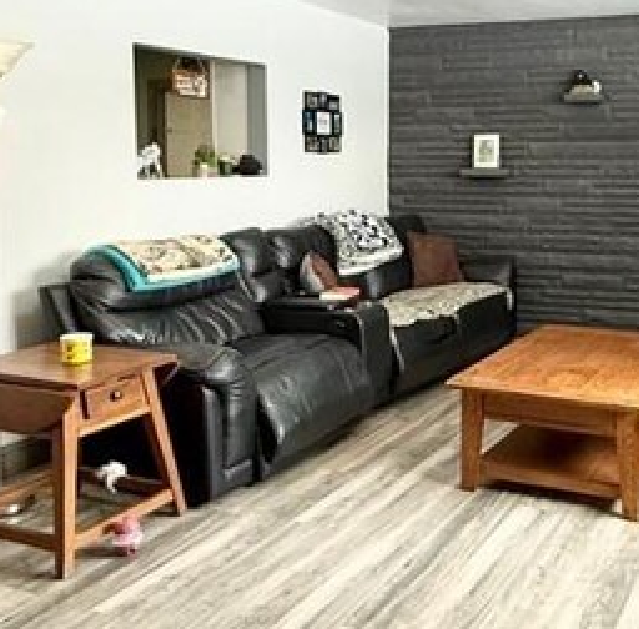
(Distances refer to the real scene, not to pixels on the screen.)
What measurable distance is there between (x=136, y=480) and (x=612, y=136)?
13.1 feet

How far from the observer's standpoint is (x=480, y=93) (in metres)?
6.25

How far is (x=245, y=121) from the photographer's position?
525 centimetres

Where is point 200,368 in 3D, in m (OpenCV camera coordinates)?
(-0.43, 0.18, 3.37)

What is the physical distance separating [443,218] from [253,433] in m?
3.43

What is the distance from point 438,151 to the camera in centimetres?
648

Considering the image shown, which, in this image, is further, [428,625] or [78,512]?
[78,512]

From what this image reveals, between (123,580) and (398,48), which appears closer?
(123,580)

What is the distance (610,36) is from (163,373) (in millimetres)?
4001

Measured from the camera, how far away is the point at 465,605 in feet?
8.86

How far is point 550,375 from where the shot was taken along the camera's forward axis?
11.8 ft

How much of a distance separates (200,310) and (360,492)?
3.73 feet

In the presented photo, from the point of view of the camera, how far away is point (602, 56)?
5.78 meters

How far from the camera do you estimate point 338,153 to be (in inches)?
235

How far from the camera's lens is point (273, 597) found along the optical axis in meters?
2.75

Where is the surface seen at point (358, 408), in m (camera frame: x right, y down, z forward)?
(0.18, 0.41, 4.17)

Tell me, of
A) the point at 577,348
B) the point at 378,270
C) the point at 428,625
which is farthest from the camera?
the point at 378,270

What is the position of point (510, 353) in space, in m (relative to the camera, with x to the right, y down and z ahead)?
(0.84, 0.15, 3.98)

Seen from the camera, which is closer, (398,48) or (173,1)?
(173,1)

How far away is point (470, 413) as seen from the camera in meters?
3.52

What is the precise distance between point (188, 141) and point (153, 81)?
41cm

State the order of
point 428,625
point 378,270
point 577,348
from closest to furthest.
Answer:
point 428,625, point 577,348, point 378,270

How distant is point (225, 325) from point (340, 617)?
1845 mm
